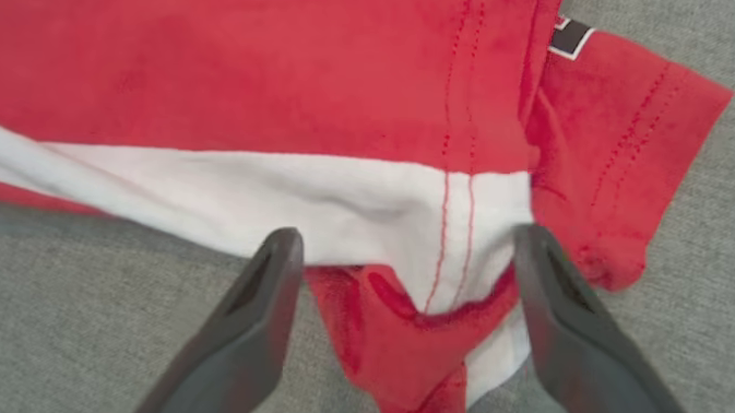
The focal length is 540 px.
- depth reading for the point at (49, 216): 17.5 cm
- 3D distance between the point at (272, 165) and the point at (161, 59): 4.3 cm
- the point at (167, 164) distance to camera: 13.6 cm
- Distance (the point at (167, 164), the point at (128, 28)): 3.7 cm
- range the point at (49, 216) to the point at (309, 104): 10.5 cm
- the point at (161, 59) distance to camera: 13.7 cm
